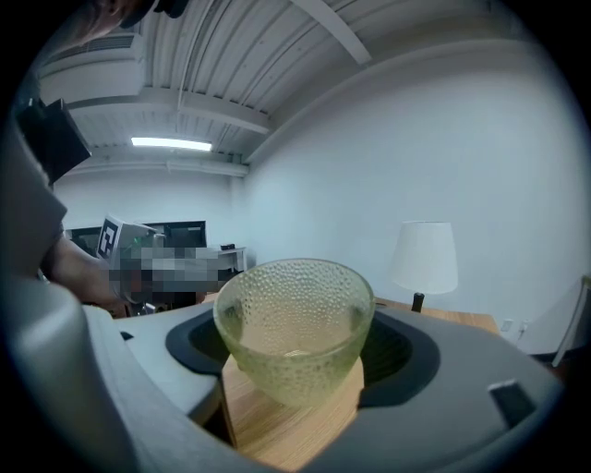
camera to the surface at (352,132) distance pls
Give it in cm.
I'd say 93.5 centimeters.

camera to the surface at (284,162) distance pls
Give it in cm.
I'd say 164.4 centimeters.

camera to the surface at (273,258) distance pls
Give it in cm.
I'd say 206.0 centimeters.

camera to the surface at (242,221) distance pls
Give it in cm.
I'd say 275.9 centimeters.

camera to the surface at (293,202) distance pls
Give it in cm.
I'd say 161.3 centimeters.

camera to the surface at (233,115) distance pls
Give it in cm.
I'd say 129.0 centimeters.

